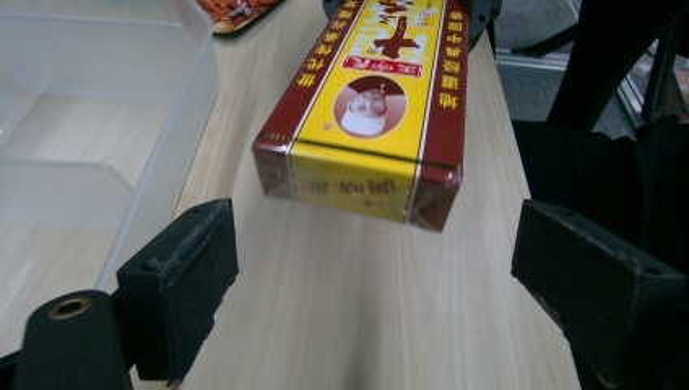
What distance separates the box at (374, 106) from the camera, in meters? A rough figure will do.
0.12 meters

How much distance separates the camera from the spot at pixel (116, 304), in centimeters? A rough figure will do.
6 centimeters

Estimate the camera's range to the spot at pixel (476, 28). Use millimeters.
156 millimeters

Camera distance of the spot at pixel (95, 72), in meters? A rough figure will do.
0.23 meters

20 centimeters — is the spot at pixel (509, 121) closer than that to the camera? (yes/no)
No

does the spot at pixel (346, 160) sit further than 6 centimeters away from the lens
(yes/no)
Yes

